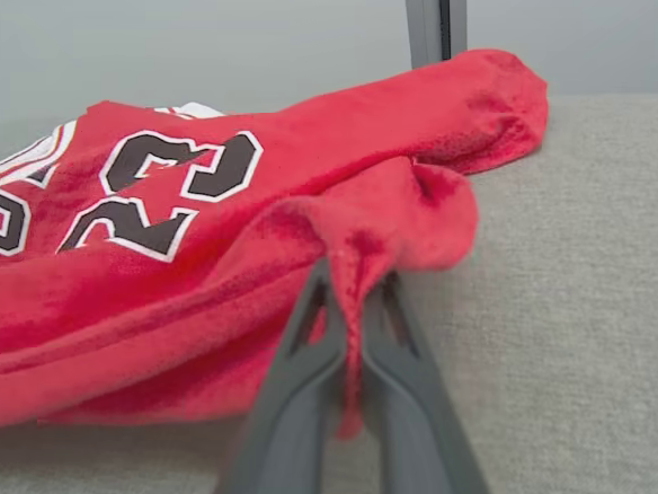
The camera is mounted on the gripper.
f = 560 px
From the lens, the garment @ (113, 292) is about 21 cm away.
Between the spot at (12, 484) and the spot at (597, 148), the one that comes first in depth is the spot at (12, 484).
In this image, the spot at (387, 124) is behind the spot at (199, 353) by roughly 10 cm.
